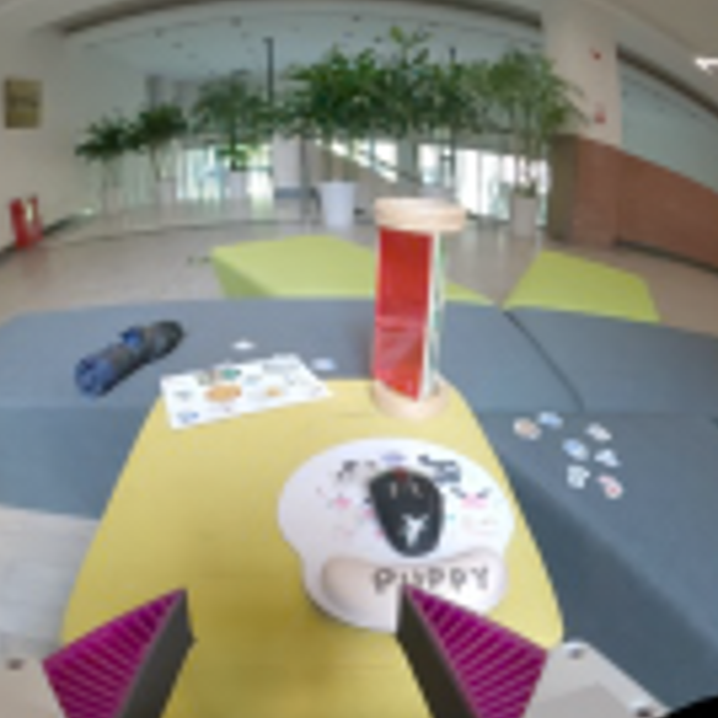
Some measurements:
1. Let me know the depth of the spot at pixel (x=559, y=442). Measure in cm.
about 61.8cm
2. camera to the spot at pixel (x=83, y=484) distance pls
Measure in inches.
about 31.9in
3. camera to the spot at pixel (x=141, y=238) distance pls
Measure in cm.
about 398.2cm
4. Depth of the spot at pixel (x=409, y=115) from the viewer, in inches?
about 149.6in
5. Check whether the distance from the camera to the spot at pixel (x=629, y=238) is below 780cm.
yes
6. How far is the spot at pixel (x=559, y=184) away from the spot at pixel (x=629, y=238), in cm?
about 115.0cm
